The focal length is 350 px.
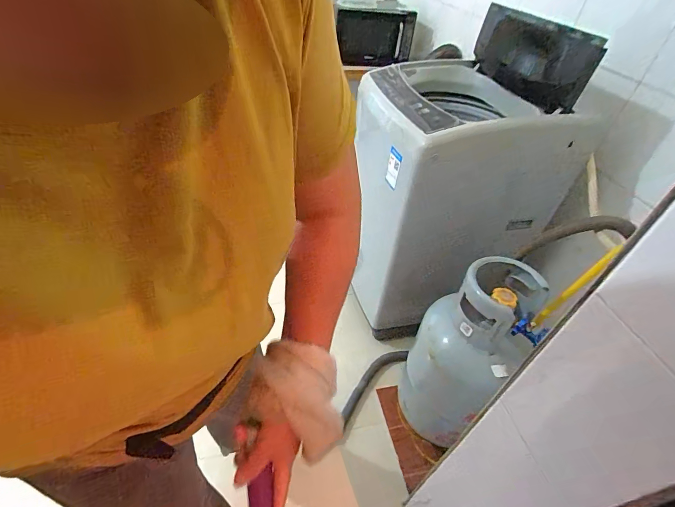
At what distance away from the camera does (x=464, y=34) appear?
1740 millimetres

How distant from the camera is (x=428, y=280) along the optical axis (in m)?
1.261

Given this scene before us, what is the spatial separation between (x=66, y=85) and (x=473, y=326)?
2.719 feet

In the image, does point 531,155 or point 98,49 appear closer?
point 98,49

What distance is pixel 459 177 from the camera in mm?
1217

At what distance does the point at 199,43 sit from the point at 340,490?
1.236m

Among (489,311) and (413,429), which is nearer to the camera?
(489,311)

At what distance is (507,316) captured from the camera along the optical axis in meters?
0.735

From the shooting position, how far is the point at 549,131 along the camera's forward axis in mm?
1030

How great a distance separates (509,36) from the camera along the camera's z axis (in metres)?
1.121

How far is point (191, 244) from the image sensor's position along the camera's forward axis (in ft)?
0.656

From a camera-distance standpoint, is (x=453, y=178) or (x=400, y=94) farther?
(x=453, y=178)

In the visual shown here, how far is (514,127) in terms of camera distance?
1.098 meters

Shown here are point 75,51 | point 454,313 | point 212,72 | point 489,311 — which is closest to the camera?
point 75,51

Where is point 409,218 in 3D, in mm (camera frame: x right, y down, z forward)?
(282, -134, 1361)

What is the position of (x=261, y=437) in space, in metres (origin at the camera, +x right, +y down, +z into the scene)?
(-0.080, 0.196, 0.360)

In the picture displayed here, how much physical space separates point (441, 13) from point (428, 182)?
1159 mm

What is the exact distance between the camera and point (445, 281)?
123.2cm

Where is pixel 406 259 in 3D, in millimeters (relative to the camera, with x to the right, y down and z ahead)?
(260, 26, 1315)

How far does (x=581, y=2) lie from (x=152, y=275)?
1.658 m

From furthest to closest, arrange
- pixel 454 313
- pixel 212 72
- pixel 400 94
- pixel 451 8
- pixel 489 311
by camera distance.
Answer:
pixel 451 8, pixel 400 94, pixel 454 313, pixel 489 311, pixel 212 72

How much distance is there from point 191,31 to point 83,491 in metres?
0.557

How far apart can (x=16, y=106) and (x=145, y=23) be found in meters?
0.062
